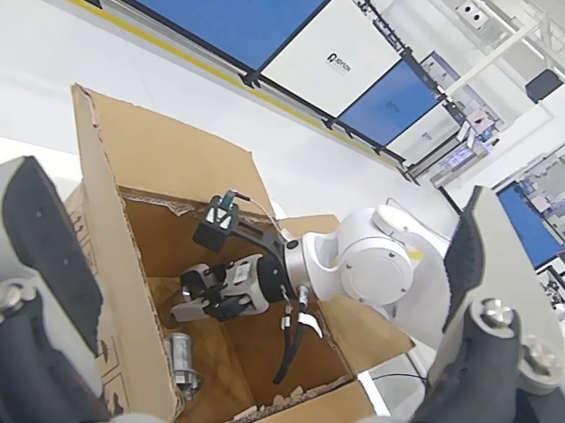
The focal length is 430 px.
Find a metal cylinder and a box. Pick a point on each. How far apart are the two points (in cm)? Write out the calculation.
Metal cylinder: pixel (178, 344), depth ≈ 49.9 cm
Box: pixel (153, 171), depth ≈ 47.5 cm
Gap across the image ≈ 20.3 cm
Depth gap = 49.9 - 47.5 = 2.4 cm
Straight-line distance = sqrt(gap across the image^2 + depth gap^2) = sqrt(20.3^2 + 2.4^2) = 20.4 cm
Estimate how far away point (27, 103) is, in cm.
159.4
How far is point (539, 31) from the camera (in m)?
6.123
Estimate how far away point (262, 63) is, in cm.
344.2
